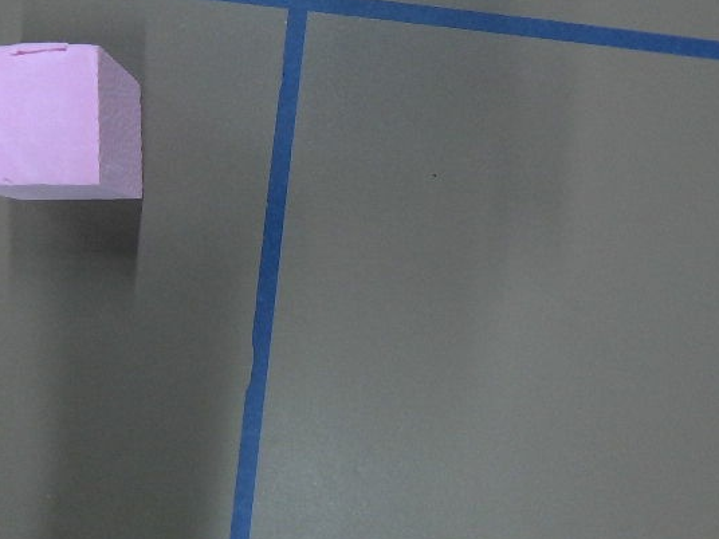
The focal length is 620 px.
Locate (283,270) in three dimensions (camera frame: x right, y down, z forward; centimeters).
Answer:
(-4.0, 0.0, 32.7)

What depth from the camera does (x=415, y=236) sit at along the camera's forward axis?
1.082 feet

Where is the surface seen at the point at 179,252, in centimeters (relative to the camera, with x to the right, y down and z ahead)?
(-9.5, -0.9, 32.5)

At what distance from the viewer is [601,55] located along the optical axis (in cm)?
33.2

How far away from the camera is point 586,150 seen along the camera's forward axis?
33.3 cm

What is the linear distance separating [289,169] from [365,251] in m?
0.059

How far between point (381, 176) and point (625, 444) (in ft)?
0.644

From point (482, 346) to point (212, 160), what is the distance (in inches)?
6.85

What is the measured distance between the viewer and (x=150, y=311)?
0.325 m

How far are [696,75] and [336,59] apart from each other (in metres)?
0.197

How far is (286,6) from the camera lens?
324 mm

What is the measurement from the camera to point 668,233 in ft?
1.101

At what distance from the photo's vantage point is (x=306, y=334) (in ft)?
1.077

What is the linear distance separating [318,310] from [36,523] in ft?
0.601

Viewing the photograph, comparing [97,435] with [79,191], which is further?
[97,435]

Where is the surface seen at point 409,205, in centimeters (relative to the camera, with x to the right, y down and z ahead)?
(2.7, -3.4, 32.9)

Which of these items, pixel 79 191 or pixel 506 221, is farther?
pixel 506 221

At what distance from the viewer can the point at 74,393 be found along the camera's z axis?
1.061 feet

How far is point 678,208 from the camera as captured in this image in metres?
0.336

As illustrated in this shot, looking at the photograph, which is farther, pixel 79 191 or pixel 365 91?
pixel 365 91

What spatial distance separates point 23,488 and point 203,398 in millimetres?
103
